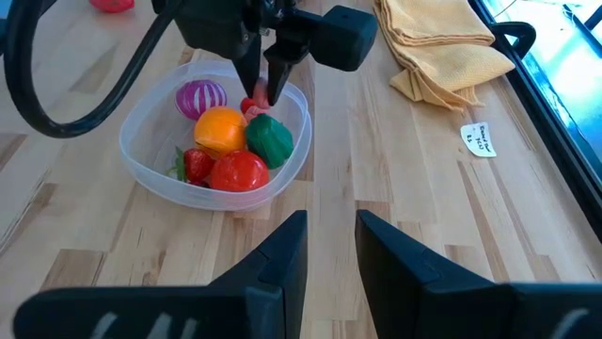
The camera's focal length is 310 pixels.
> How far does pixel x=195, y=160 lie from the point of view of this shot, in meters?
approximately 0.294 m
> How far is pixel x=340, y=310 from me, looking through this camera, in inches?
approximately 10.3 in
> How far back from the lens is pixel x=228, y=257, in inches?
approximately 10.8 in
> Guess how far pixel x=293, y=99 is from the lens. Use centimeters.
approximately 38.0 cm
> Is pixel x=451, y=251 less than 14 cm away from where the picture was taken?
nope
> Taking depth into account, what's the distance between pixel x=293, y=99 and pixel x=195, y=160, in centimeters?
approximately 14.9 cm
